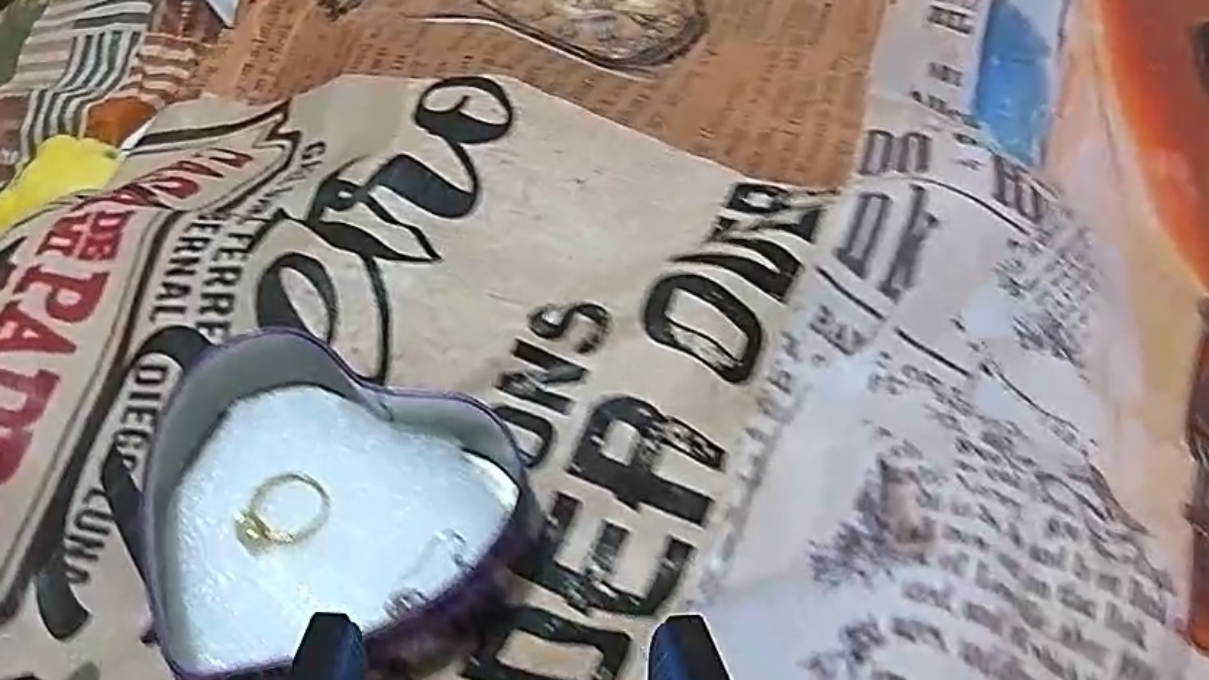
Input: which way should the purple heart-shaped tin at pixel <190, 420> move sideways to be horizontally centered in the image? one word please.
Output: right
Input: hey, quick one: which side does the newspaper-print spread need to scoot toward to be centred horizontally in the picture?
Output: left
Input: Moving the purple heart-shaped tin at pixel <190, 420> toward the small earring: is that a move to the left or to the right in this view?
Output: right
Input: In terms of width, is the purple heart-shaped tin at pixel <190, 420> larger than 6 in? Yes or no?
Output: No.
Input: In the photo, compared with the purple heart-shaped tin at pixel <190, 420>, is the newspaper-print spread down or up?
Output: up
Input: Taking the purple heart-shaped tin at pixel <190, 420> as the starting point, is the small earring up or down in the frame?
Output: down
